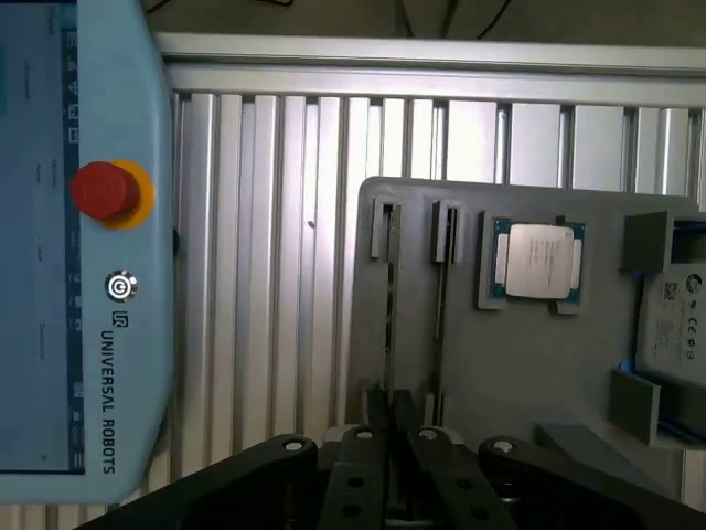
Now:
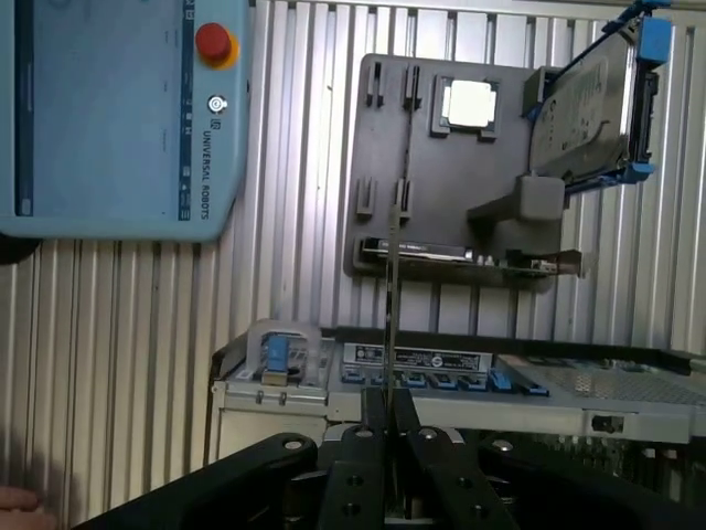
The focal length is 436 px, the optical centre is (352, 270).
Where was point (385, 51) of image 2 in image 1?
[398, 167]
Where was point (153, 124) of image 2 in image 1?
[23, 314]
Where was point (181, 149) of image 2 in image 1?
[69, 354]
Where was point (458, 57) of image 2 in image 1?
[515, 173]
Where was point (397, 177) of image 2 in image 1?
[422, 373]
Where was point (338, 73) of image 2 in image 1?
[324, 201]
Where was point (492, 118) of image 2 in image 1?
[576, 284]
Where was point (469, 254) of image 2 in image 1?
out of view
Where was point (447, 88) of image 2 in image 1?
[501, 237]
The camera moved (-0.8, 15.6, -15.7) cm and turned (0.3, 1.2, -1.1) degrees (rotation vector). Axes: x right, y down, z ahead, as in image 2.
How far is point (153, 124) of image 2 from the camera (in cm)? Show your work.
Match in image 1: (23, 314)
Lens distortion: small
With the camera's turn undone = (23, 314) rotated by (-0.3, -1.2, 1.1) degrees = (7, 311)
Disparity in y = 311 − 124 = 187 px
Pixels from centre = 311 − 270 = 41 px
Depth = (focal length × move down − pixels from centre × move ahead) / disparity = (436 × 15.6 − 41 × (-15.7)) / 187 = (6801.6 − (-643.7)) / 187 = 7445.3 / 187 = 39.8 cm
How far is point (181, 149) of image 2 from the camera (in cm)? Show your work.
Match in image 1: (69, 354)
Lens distortion: small
With the camera's turn undone = (69, 354) rotated by (-0.3, -1.2, 1.1) degrees = (54, 352)
Disparity in y = 352 − 149 = 203 px
Pixels from centre = 352 − 270 = 82 px
Depth = (focal length × move down − pixels from centre × move ahead) / disparity = (436 × 15.6 − 82 × (-15.7)) / 203 = (6801.6 − (-1287.4)) / 203 = 8089 / 203 = 39.8 cm
